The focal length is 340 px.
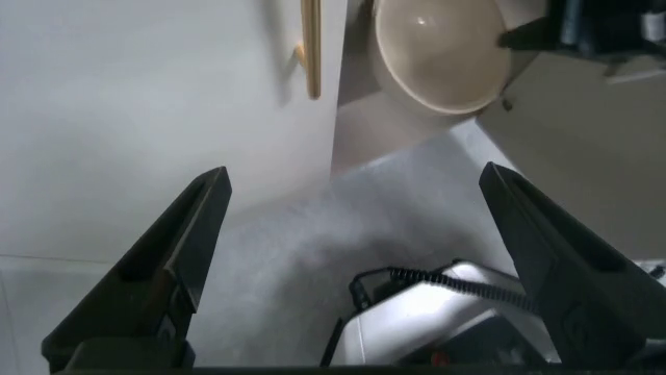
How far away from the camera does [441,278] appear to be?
21.32 inches

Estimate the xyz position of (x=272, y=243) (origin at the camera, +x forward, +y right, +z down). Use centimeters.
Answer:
(77.2, -13.5, 11.3)

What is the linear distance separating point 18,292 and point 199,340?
0.373 metres

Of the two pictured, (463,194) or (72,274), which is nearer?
(72,274)

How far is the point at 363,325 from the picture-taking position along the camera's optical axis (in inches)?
20.97

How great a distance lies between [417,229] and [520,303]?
30.6cm

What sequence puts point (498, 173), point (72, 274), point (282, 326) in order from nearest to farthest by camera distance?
point (498, 173) → point (72, 274) → point (282, 326)

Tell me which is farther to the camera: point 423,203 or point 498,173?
point 423,203

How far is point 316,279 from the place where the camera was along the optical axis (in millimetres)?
768

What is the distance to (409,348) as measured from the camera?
53.7cm

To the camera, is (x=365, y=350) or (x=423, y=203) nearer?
(x=365, y=350)

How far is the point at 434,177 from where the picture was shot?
85.4 cm

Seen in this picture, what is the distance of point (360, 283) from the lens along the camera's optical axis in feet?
1.911

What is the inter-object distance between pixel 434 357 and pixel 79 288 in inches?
21.40

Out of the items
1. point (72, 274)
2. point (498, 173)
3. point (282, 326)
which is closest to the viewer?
point (498, 173)

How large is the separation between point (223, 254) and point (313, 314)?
0.783 ft

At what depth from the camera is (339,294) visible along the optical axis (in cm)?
76.7

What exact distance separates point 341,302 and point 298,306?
3.83 inches

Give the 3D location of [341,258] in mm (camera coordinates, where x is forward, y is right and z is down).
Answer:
(785, 22, 150)

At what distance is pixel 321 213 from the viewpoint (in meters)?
0.801

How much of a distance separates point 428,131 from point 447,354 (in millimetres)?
376

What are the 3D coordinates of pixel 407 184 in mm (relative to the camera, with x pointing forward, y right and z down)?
(842, 185, -21)

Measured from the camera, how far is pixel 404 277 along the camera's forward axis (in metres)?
0.557
